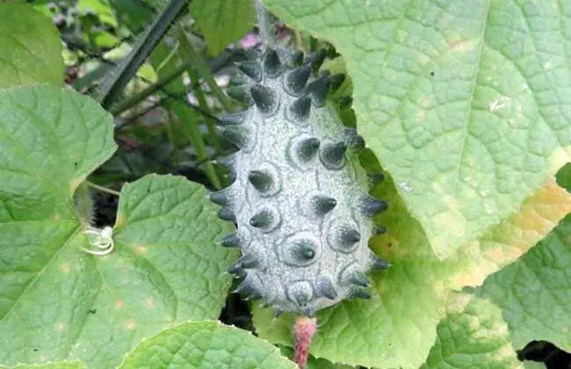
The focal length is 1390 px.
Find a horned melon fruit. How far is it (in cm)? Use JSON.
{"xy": [297, 188], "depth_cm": 54.3}
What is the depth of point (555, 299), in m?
0.650
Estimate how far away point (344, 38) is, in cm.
52.0
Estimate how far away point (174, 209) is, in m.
0.607
